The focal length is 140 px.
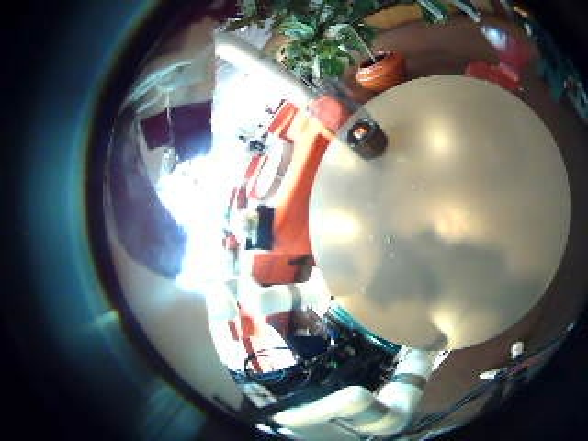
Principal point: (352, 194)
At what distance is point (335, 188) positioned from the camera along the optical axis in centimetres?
51.8

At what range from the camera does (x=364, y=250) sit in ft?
1.220

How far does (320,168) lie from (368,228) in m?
0.374

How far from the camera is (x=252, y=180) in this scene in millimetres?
2783

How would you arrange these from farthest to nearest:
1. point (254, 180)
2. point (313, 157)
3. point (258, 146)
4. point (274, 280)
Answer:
point (258, 146) → point (254, 180) → point (274, 280) → point (313, 157)

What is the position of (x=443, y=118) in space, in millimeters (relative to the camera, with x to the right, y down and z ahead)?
(274, -229, 335)

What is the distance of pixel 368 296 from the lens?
12.53 inches

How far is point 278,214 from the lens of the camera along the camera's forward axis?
995 mm

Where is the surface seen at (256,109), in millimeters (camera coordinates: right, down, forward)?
(-3452, -3030, 3750)

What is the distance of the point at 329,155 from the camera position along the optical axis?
60.7 cm

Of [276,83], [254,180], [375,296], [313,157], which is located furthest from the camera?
[254,180]

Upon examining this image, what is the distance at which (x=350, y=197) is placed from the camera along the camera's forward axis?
1.517 ft

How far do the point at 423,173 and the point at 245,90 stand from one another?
19.247 feet

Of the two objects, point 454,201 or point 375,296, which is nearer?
point 454,201

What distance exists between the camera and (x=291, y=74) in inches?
78.27

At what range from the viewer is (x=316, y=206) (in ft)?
1.812

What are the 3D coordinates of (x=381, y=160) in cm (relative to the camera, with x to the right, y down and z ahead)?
(9.0, -10.7, 43.0)

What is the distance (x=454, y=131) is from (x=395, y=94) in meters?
0.318

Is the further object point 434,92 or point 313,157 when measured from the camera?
point 313,157

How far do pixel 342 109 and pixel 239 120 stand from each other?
5584 millimetres

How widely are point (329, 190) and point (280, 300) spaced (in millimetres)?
432

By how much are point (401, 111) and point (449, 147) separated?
0.237 metres

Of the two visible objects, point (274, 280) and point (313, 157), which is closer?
point (313, 157)
